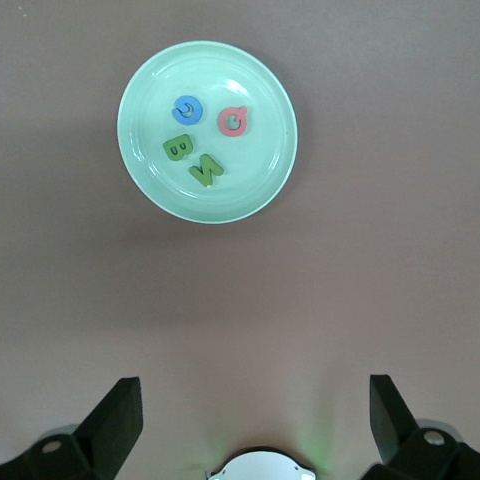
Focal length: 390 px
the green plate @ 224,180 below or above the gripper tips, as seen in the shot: above
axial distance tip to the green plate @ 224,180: 32.0 centimetres
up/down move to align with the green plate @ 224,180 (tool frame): up: 9.8 centimetres
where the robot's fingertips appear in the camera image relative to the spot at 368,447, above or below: above
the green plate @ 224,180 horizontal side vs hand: left
